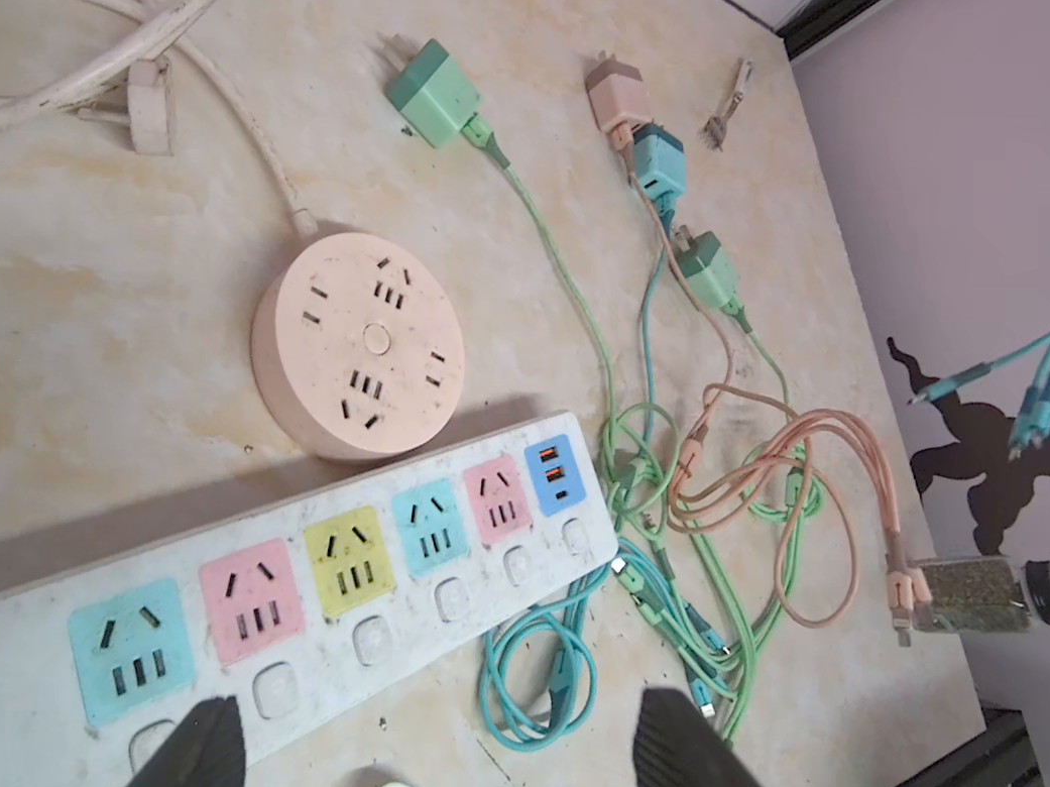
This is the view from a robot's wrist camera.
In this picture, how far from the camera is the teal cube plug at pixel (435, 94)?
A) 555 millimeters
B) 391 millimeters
B
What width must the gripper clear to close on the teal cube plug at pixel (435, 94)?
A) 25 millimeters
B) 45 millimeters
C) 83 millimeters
B
